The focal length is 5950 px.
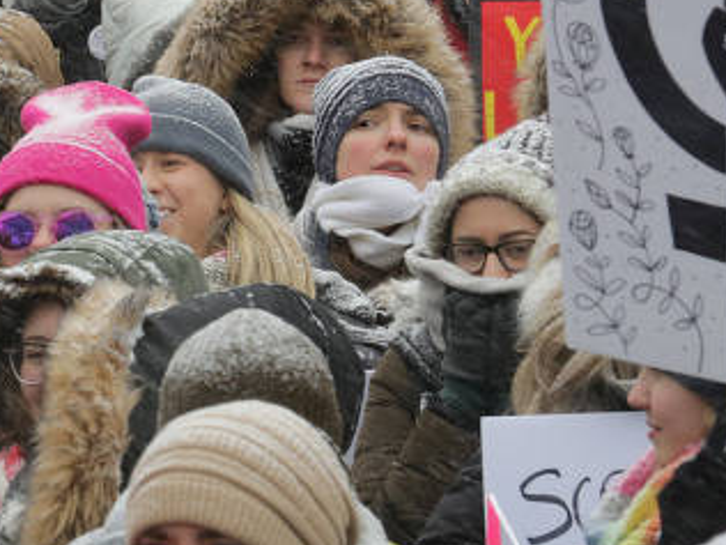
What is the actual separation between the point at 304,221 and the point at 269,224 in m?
1.12

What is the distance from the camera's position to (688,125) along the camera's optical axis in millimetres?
8504

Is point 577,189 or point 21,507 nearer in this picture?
point 577,189

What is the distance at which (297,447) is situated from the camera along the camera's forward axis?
8666 millimetres

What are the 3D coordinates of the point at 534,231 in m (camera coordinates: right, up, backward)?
(0.37, 0.09, -12.91)

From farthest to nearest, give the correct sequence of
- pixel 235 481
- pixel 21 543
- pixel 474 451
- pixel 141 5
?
pixel 141 5 → pixel 474 451 → pixel 21 543 → pixel 235 481

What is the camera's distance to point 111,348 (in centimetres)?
1015

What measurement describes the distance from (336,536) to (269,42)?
7.72 meters

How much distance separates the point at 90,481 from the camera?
9.93 metres

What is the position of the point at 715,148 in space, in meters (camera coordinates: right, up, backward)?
(0.50, 0.18, -8.46)

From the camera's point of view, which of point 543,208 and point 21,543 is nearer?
point 21,543

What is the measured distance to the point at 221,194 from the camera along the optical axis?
14.0 m

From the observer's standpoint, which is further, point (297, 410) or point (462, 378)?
point (462, 378)

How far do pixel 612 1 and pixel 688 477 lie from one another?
3.77ft

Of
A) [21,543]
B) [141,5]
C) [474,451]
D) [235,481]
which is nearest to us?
[235,481]

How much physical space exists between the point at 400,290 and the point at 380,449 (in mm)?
991

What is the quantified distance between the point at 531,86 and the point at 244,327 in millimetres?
5955

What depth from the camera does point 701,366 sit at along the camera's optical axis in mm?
8458

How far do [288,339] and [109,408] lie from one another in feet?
1.07

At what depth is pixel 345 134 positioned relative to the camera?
1487 centimetres

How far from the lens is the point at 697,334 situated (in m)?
8.47

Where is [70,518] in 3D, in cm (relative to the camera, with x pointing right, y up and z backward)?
(-49, -41, -987)

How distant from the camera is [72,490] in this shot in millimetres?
9928
